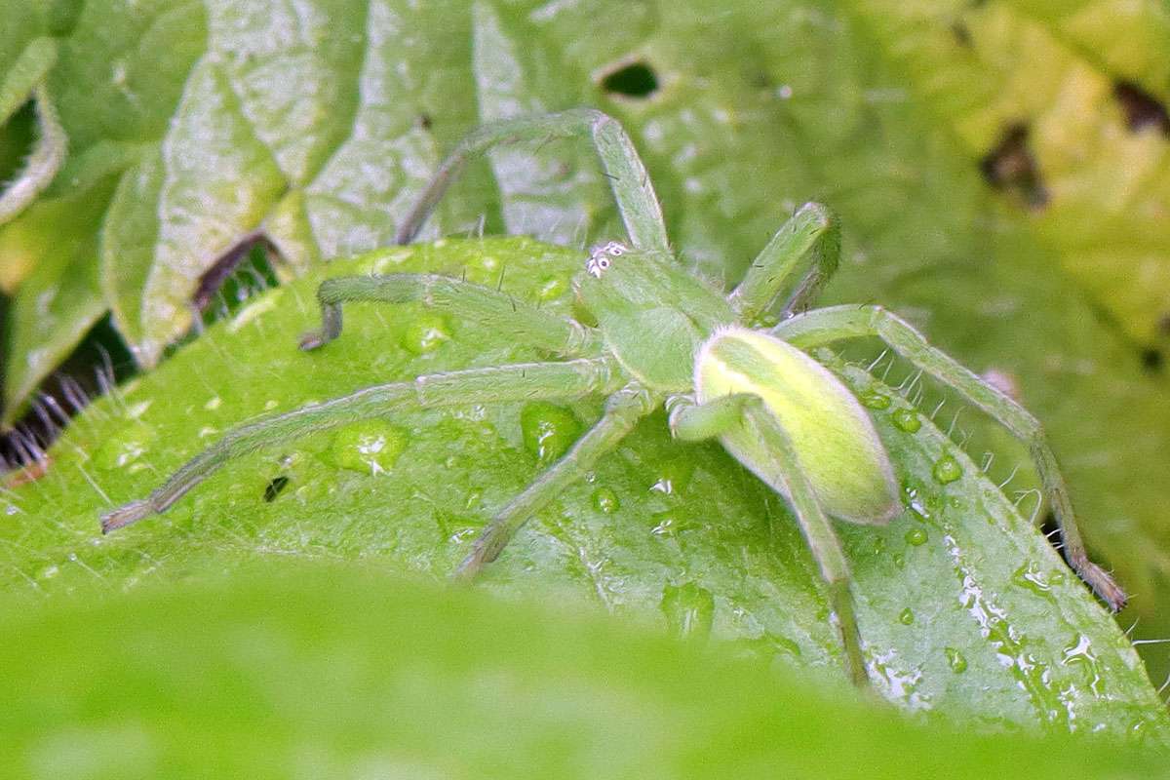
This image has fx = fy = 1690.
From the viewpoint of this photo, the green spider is 52 millimetres away.
